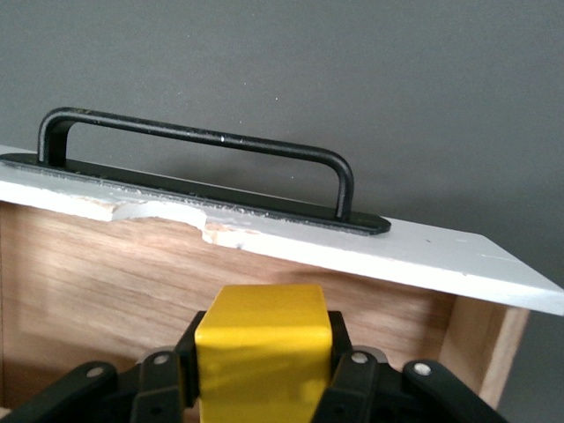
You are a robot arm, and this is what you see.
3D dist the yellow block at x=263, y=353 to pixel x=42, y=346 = 0.213 metres
